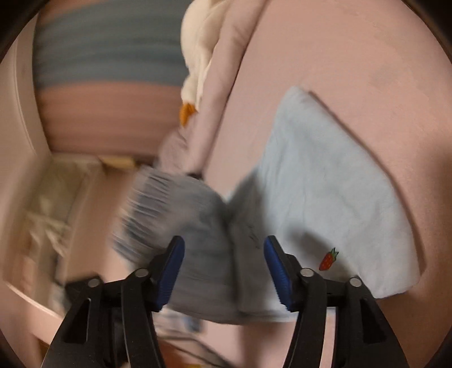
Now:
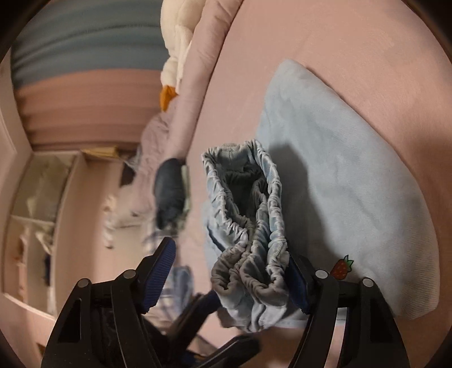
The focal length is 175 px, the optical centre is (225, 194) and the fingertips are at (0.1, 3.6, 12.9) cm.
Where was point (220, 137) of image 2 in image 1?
[236, 152]
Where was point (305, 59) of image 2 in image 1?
[308, 84]
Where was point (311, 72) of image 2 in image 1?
[312, 96]
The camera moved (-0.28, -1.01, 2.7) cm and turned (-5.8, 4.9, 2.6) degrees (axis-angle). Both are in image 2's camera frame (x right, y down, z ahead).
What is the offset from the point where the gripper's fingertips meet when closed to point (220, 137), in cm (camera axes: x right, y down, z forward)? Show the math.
Match in image 1: (236, 152)
Lens distortion: small
Without the rotation = (236, 152) rotated by (5.8, -4.9, -2.6) degrees = (219, 133)
Parallax in y = 133 − 137 = -4 px, too small to triangulate
Depth by eye ≈ 34.8 cm
Right of the camera ≈ -1.0 cm
Down from the camera ≈ -11.8 cm
From the fingertips = (right, down, depth) − fingertips = (-1.0, -11.8, 34.8) − (0.1, 3.6, 12.9) = (-1.1, -15.4, 21.9) cm
Would the fingertips close on that exact spot? no
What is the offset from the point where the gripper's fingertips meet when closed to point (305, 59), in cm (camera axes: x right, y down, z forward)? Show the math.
Match in image 1: (308, 84)
Lens distortion: too large to triangulate
Depth by eye ≈ 11.9 cm
Right of the camera ≈ 7.8 cm
Down from the camera ≈ -13.1 cm
From the fingertips = (right, down, depth) − fingertips = (7.8, -13.1, 11.9) − (0.1, 3.6, 12.9) = (7.7, -16.7, -1.0) cm
Would the fingertips close on that exact spot? no
